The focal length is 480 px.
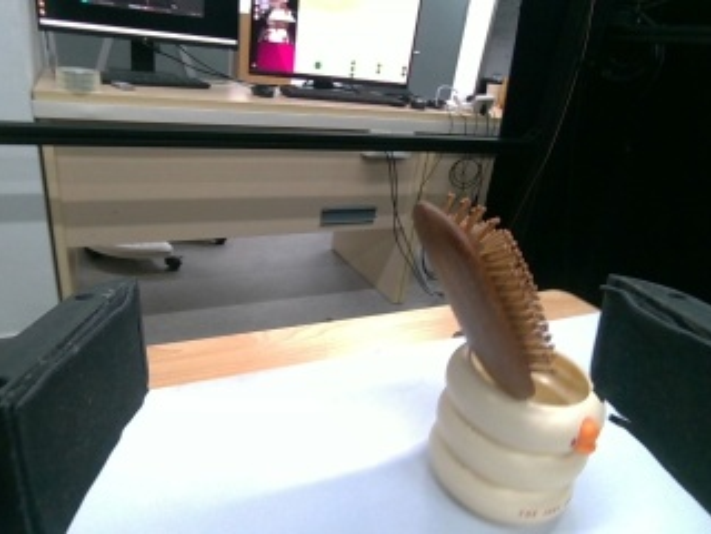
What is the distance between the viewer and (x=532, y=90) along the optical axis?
1.44 m

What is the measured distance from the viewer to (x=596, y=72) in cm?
140.2

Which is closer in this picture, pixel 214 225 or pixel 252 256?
pixel 214 225

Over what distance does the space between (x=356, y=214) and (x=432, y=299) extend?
537 millimetres

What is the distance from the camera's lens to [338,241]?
90.13 inches

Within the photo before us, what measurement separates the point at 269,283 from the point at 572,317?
4.684 ft

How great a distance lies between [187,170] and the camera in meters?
1.36

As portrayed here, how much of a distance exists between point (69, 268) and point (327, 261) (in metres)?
1.13

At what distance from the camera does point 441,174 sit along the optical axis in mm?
1779

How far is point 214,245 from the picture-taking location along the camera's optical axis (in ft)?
7.21

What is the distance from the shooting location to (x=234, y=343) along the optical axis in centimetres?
51.1

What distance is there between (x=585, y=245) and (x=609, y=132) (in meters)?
0.36

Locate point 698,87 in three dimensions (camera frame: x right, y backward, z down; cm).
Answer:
(86.6, -128.8, -45.4)

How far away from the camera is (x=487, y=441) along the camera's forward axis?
318mm

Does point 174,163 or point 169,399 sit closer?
point 169,399

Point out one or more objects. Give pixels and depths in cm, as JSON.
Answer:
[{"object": "cup", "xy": [512, 443], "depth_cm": 30.8}, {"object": "desk", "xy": [234, 167], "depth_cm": 141.8}, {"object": "hairbrush", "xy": [487, 292], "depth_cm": 25.4}]

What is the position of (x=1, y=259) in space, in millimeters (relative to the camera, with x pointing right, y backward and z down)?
(-931, -1188, -21)

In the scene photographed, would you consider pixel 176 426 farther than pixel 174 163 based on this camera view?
No
